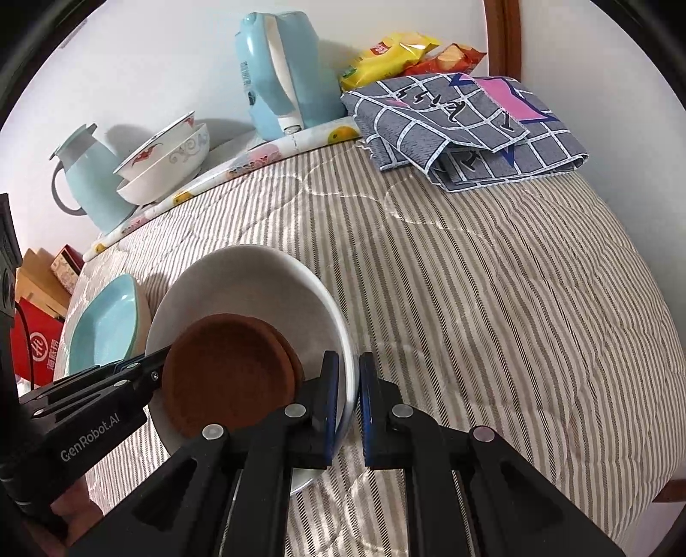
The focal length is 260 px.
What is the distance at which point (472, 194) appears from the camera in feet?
0.723

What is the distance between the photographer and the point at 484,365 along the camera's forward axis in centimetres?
14.7

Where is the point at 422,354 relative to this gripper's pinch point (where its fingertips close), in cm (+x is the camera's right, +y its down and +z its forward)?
(4.6, 0.3, 3.1)

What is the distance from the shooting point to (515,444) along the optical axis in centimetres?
11.6

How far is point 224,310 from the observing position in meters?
0.138

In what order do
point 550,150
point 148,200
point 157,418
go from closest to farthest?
point 157,418 → point 550,150 → point 148,200

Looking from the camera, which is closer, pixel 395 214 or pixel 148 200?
pixel 395 214

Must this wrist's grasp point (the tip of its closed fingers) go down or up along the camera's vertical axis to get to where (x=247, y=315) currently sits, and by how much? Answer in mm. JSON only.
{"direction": "up", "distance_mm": 24}

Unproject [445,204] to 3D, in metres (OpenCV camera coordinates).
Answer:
(0.088, -0.080, 0.219)

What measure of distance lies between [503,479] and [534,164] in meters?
0.308

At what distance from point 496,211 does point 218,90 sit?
1.649 feet

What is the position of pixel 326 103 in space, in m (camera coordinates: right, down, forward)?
(-0.031, -0.267, 0.303)

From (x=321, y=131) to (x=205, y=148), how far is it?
0.203m

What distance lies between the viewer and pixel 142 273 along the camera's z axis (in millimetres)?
271

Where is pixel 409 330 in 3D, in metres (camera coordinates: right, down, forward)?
(0.040, 0.025, 0.170)

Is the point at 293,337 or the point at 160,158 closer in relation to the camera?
the point at 293,337

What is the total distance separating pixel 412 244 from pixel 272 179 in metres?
0.198

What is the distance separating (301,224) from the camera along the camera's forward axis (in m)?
0.241

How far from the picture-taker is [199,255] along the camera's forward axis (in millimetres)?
254

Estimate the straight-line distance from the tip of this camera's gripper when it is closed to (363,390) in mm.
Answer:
41

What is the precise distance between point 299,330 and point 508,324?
13.7cm

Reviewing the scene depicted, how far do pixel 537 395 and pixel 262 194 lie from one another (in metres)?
0.326

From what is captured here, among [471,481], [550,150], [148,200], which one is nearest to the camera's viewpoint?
[471,481]

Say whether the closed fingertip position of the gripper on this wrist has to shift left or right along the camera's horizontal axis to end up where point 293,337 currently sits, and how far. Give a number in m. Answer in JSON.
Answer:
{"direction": "left", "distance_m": 0.028}

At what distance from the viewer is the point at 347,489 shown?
0.125 metres

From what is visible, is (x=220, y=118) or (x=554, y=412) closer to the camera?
(x=554, y=412)

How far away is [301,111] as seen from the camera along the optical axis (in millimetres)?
291
